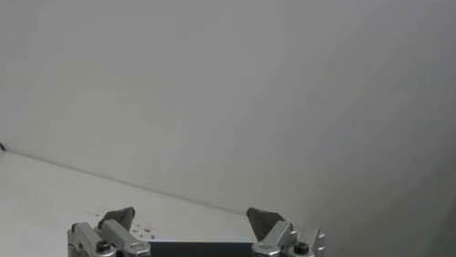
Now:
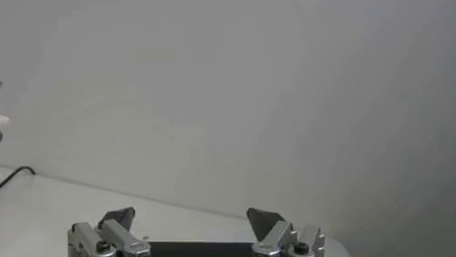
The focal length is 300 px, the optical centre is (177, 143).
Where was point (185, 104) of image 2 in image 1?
[165, 87]
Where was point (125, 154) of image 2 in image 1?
[101, 134]
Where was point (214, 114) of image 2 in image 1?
[193, 99]
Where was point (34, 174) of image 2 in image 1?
[4, 150]
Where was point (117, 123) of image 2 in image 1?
[94, 102]
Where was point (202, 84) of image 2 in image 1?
[183, 68]
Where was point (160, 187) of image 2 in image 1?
[134, 171]
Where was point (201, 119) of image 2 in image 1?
[180, 103]
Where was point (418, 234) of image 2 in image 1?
[381, 228]
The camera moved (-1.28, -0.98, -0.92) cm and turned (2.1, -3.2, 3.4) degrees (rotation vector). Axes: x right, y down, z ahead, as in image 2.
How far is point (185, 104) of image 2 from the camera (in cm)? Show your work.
Same point in image 1: (165, 87)
Lens distortion: small
Without the rotation = (165, 87) rotated by (-2.1, 3.2, -3.4) degrees = (179, 99)
Shift in x = 179 − 185 = -6 px, too small to triangulate
Depth ≈ 59.0 cm
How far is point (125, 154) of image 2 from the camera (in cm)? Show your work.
Same point in image 1: (101, 134)
Lens distortion: small
Without the rotation = (101, 134) rotated by (-2.1, 3.2, -3.4) degrees = (119, 149)
Shift in x = 119 − 125 = -6 px, too small to triangulate
Depth ≈ 63.7 cm
